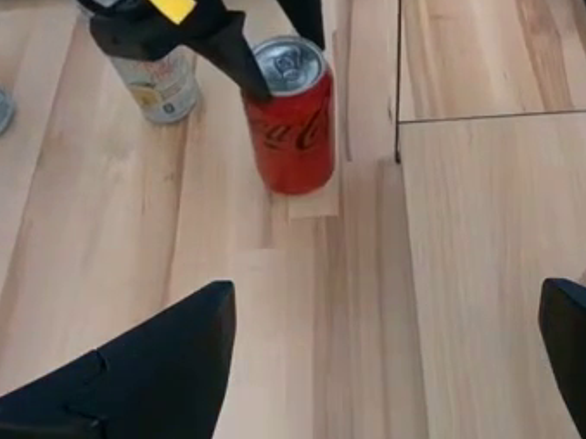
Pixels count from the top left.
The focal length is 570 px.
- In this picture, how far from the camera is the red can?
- 38.2 cm.
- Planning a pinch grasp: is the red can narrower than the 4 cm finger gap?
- No.
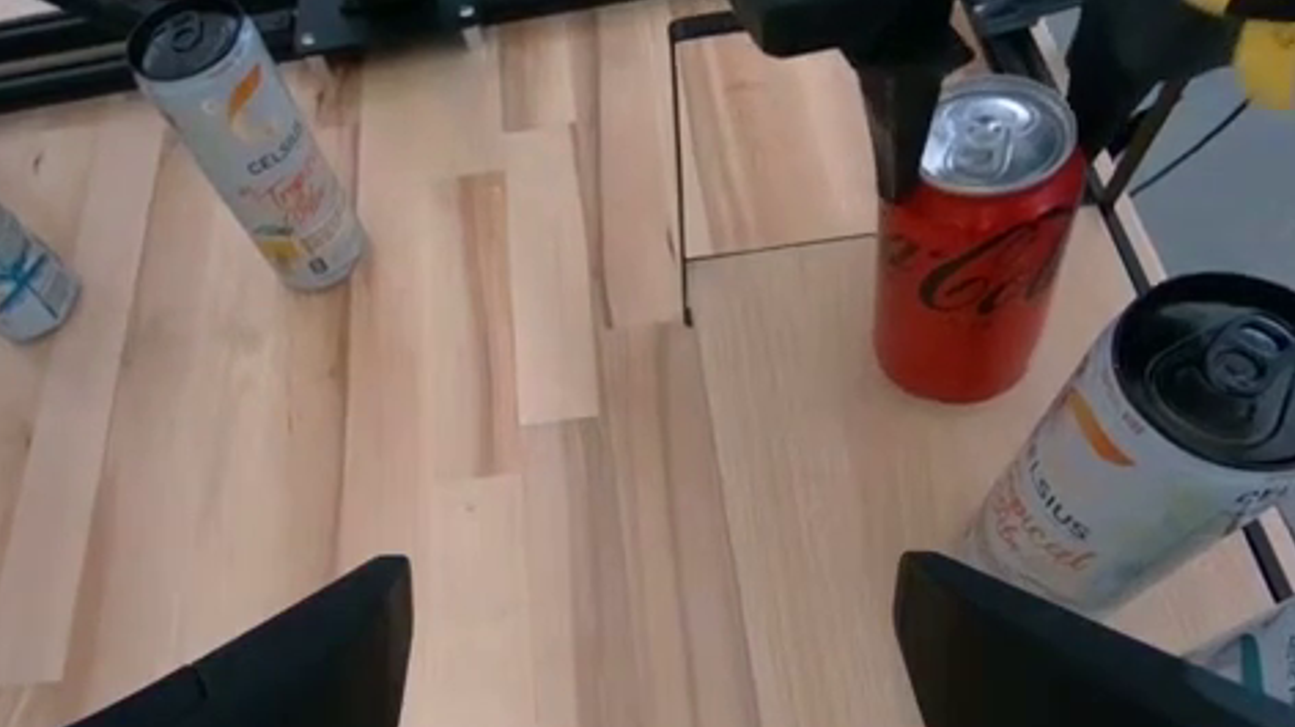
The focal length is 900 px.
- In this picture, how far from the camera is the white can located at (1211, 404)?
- 21.3 cm.
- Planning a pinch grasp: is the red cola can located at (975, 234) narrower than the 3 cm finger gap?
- No.
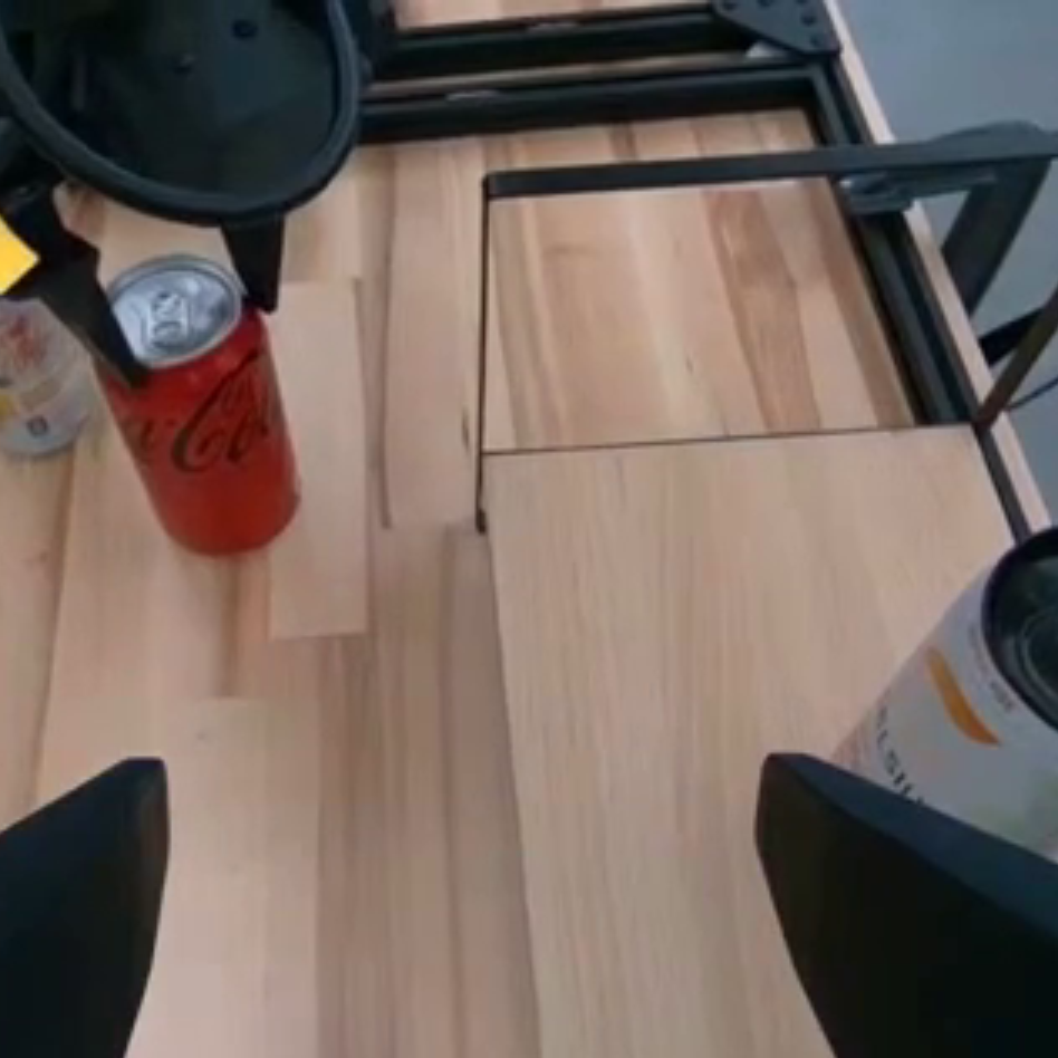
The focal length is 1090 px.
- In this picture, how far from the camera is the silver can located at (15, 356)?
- 46.1 cm.
